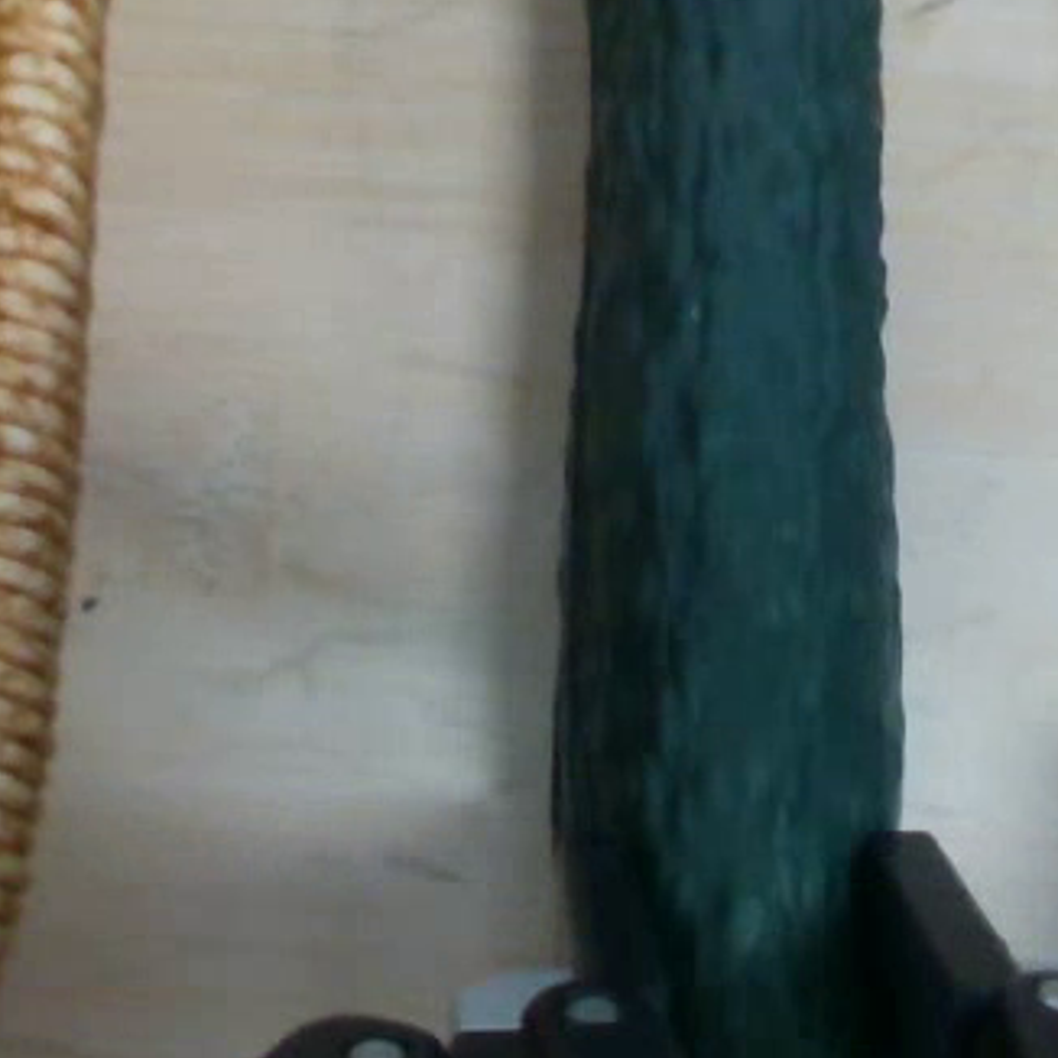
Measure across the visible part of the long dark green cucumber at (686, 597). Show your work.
Actual size: about 3.3 cm
Endpoints: (563, 597), (897, 597)
Size in pixels = 897 - 563 = 334 px
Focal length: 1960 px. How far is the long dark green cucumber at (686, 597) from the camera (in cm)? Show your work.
Depth = focal length * actual size / size in pixels = 1960 * 3.3 / 334 = 19.4 cm
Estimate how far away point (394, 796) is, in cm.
21.6
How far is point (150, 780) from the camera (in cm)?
21.6
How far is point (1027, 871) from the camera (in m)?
0.215
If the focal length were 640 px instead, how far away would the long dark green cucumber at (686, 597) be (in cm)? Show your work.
Depth = focal length * actual size / size in pixels = 640 * 3.3 / 334 = 6.3 cm
